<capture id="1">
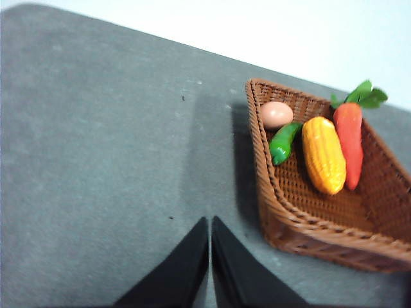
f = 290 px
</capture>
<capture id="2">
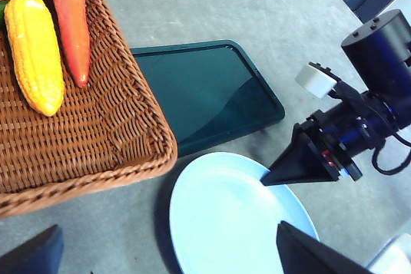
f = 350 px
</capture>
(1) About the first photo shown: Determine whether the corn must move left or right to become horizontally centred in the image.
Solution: left
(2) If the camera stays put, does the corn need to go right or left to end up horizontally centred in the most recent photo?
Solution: right
